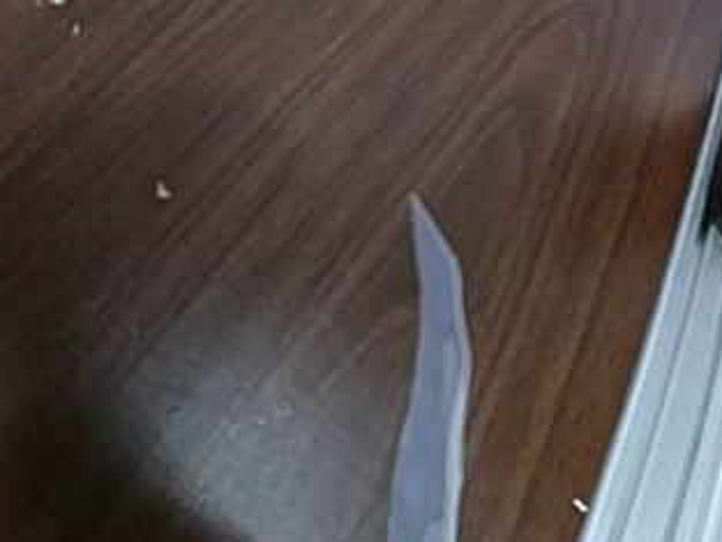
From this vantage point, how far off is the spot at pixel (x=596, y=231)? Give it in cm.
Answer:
Approx. 26.3 cm.
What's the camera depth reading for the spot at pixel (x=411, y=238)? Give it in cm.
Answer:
Approx. 20.6 cm.
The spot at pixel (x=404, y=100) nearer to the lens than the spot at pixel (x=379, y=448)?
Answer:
No.
